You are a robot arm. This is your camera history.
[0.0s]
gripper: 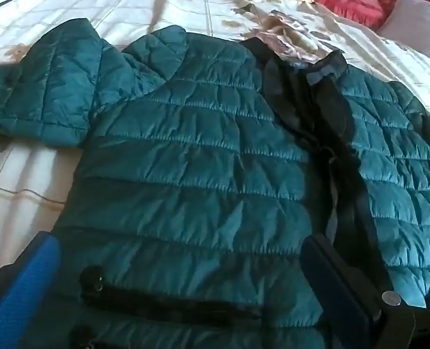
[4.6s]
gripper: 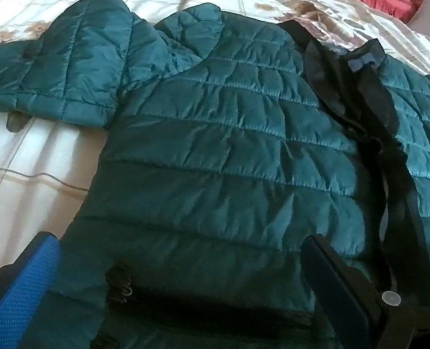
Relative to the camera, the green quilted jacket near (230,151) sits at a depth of 20 cm.
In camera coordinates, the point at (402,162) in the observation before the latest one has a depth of 30 cm.
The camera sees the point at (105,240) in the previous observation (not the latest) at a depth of 18 cm.
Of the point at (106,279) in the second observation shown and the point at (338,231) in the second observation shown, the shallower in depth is the point at (106,279) in the second observation shown.
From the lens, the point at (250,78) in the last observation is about 26 cm away.
